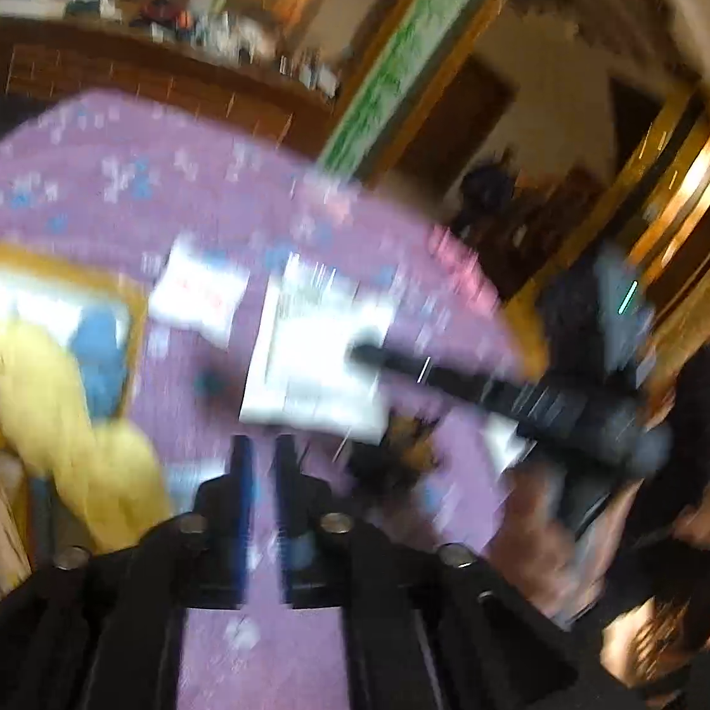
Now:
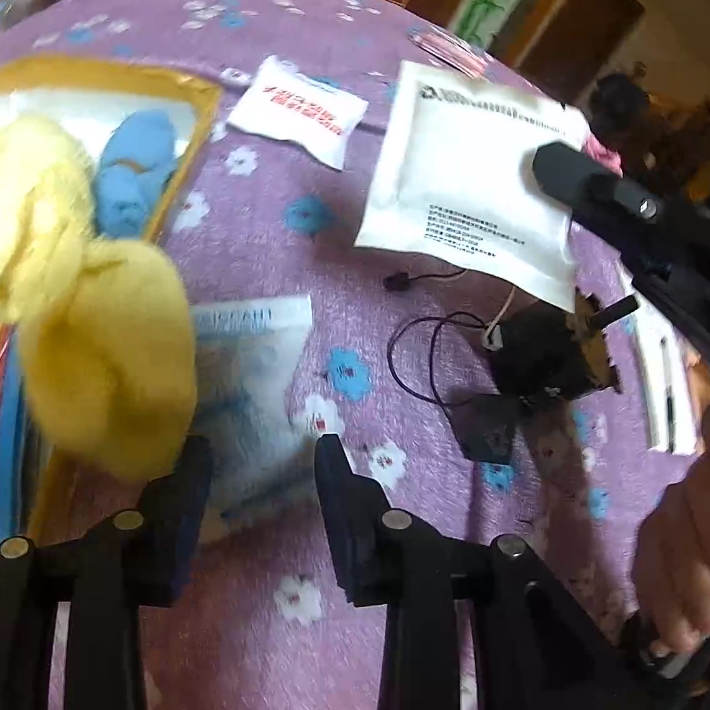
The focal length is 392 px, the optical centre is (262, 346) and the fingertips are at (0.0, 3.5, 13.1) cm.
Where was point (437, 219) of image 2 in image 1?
[291, 392]
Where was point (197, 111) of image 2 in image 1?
[132, 310]
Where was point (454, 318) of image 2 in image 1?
[313, 449]
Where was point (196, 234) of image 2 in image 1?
[135, 410]
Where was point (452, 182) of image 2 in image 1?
[300, 366]
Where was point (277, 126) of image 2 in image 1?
[183, 311]
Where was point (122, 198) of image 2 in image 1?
[96, 390]
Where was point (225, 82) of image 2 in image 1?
[144, 271]
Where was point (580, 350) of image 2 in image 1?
[400, 460]
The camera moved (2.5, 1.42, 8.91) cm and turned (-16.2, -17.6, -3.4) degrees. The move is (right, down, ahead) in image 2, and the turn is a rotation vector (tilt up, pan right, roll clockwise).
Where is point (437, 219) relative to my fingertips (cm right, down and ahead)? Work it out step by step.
Match in image 1: (291, 392)
Lens distortion: too large to triangulate
Depth ≈ 11.6 cm
Right of the camera ≈ 5.8 cm
Down from the camera ≈ -4.2 cm
Offset = (right, down, depth) - fingertips = (5.8, -4.2, 11.6) - (0.0, 3.5, 13.1) = (5.8, -7.7, -1.5) cm
Would the fingertips close on that exact spot? no
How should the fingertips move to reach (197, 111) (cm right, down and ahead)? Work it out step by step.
Match in image 1: (132, 310)
Lens distortion: too large to triangulate
Depth ≈ 16.0 cm
Right of the camera ≈ -3.1 cm
Down from the camera ≈ -11.2 cm
Offset = (right, down, depth) - fingertips = (-3.1, -11.2, 16.0) - (0.0, 3.5, 13.1) = (-3.1, -14.7, 2.9) cm
Would the fingertips close on that exact spot? no
